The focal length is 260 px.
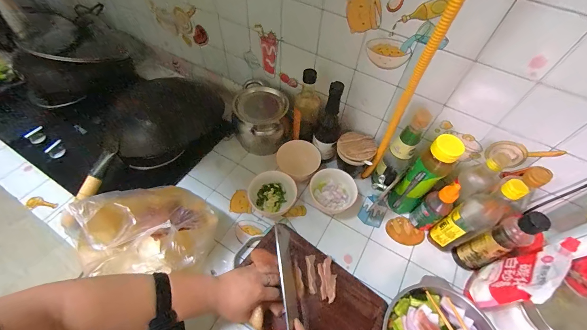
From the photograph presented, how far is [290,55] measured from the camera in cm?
65.6

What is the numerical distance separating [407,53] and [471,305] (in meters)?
0.51

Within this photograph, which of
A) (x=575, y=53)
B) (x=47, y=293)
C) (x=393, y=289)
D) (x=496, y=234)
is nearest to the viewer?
(x=47, y=293)

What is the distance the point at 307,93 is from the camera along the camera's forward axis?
2.145 feet

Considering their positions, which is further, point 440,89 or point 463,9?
point 440,89

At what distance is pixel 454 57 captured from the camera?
0.46 metres

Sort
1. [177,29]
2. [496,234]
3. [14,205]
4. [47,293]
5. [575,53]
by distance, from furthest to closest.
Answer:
[14,205] → [177,29] → [496,234] → [575,53] → [47,293]

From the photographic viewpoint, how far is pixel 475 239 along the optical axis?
545mm

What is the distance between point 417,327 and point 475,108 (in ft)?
1.44

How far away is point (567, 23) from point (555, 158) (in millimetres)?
250

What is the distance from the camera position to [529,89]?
43.1 cm

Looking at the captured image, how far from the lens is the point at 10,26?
760 millimetres

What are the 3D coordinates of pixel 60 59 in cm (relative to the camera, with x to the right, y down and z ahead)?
(-65.9, -29.9, 73.6)

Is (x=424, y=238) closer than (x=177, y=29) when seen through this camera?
Yes

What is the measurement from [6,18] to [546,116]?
1.34 metres

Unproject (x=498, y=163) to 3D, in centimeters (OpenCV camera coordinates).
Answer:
(37.4, -0.3, 47.5)

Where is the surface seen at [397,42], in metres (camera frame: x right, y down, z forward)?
(0.198, -0.234, 0.496)

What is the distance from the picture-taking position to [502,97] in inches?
18.15

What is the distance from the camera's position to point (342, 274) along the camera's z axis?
1.801ft

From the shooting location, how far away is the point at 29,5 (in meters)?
0.79

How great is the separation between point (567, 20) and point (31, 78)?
3.876ft

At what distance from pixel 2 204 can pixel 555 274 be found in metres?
2.57

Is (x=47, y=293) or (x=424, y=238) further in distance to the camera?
(x=424, y=238)
